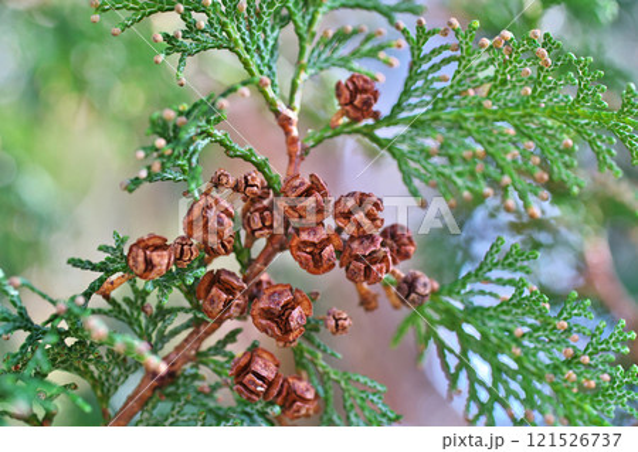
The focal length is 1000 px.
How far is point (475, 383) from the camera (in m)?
0.181
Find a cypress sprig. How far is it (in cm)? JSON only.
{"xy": [348, 386], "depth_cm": 18.0}
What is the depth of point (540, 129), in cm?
18.0
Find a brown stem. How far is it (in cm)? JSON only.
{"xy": [207, 330], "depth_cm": 17.0}
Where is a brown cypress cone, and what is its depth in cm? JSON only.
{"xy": [281, 313], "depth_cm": 16.2}
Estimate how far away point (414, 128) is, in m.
0.183
